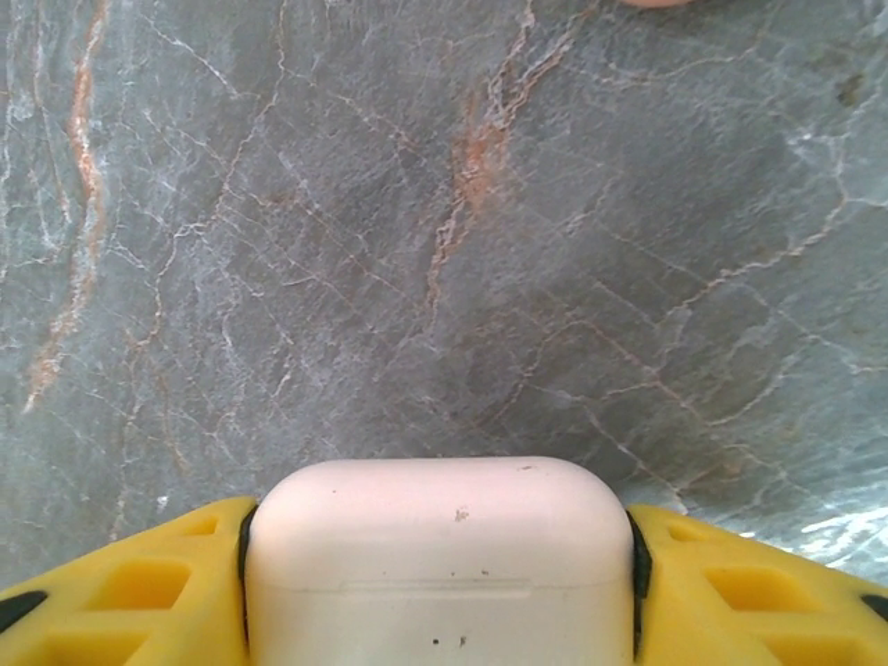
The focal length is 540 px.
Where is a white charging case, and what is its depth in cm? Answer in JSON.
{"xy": [464, 561], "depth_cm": 7.4}
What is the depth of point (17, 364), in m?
0.182
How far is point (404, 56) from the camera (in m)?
0.103
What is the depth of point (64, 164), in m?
0.149
